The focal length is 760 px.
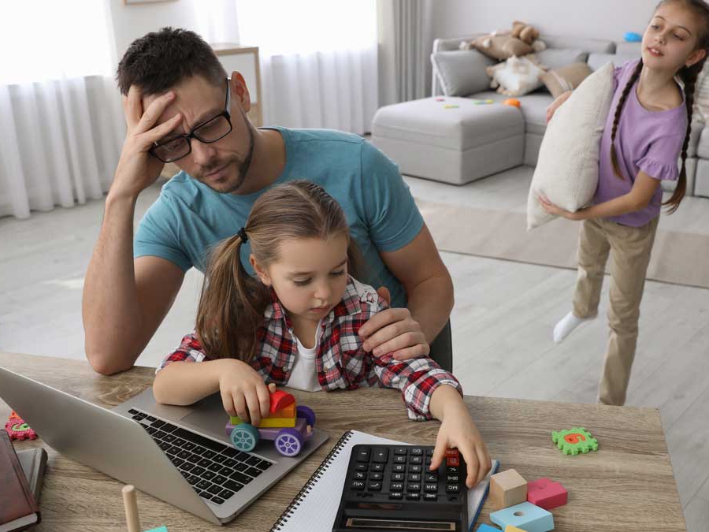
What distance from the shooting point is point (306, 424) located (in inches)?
38.1

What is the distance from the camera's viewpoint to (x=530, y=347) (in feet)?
8.50

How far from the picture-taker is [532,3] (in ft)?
17.8

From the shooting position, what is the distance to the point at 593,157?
6.63 feet

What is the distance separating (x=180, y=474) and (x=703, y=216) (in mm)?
3622

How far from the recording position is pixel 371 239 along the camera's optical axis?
1.43m

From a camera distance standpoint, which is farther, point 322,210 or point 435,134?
point 435,134

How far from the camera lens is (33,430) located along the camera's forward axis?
3.25 feet

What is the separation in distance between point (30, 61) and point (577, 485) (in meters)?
3.84

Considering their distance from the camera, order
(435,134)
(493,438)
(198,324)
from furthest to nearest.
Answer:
(435,134) → (198,324) → (493,438)

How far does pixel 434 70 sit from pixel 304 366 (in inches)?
167

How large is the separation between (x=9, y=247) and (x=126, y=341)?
9.00ft

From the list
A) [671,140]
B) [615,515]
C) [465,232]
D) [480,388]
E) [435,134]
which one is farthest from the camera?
[435,134]

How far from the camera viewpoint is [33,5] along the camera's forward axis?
388 centimetres

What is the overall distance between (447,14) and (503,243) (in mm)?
3090

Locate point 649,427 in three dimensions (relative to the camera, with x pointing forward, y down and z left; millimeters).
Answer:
(958, 209, -382)

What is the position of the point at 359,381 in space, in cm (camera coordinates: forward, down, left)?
(115, 17, -1)

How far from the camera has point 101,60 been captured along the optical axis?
13.8 feet

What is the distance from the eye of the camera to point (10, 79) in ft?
12.9

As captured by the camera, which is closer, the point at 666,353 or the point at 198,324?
the point at 198,324

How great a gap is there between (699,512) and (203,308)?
1.34 meters

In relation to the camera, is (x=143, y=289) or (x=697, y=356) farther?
(x=697, y=356)

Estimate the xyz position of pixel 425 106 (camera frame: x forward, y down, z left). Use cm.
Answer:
(461, -98, -43)
